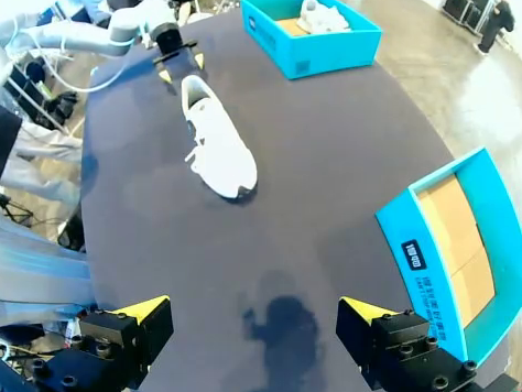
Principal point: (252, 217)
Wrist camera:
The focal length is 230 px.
Query: Report the vector from the camera to the shoe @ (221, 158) as three numbers in centimeters, with axes x forward, y left, z up.
Result: (40.8, 6.1, 10.7)
Query: Report the vector from the camera to the shoebox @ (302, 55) as three numbers in centimeters, with axes x forward, y left, z up.
Result: (46.7, -11.6, 40.1)
